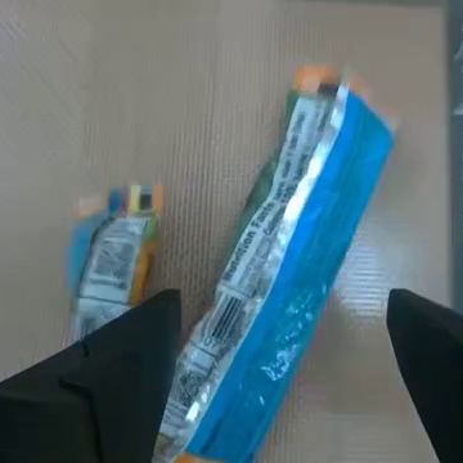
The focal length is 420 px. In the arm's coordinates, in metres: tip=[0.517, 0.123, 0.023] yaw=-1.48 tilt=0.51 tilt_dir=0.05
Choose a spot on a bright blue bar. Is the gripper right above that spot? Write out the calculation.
Bright blue bar: at (297, 257)
Going straight down, the gripper lands at: (278, 303)
Error right in the image ≈ 0.006 m
Error up in the image ≈ 0.013 m
Image right, in the arm's axes = (cos(yaw), sin(yaw)) = (cos(-1.48), sin(-1.48)) = (0.091, -0.996)
Image up, in the arm's axes = (-sin(yaw), cos(yaw)) = (0.996, 0.091)
Move = error right · image right + error up · image up = 0.006 · (0.091, -0.996) + 0.013 · (0.996, 0.091) = (0.013, -0.005) m
Target = tip + move = (0.517, 0.123) + (0.013, -0.005) = (0.530, 0.118) m
Length of the move = √(0.013² + (-0.005)²) = 0.014 m
Lined up (within 0.02 m)? 0.014 < 0.02, so yes
